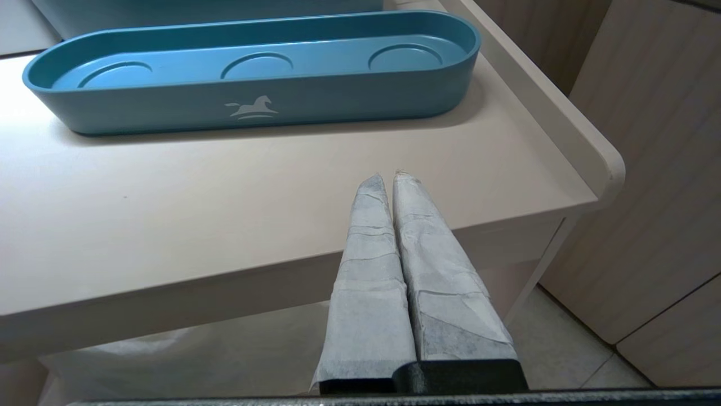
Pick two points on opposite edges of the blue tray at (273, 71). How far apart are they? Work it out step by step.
Actual size ≈ 36.1 cm
Edge pixels: (26, 85), (474, 60)
Apparent size = √((474 - 26)² + (85 - 60)²) = 449 px
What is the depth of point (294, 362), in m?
0.579
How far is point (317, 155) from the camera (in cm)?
29.0
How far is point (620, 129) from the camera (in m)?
0.623
